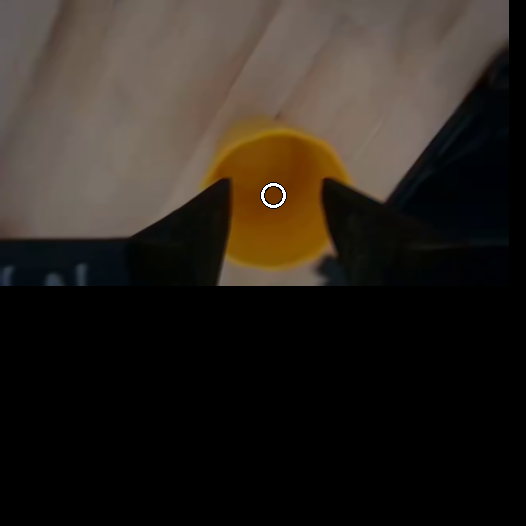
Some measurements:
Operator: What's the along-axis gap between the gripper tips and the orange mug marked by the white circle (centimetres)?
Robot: 11 centimetres
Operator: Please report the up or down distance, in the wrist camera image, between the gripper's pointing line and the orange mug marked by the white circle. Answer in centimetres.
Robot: down by 7 centimetres
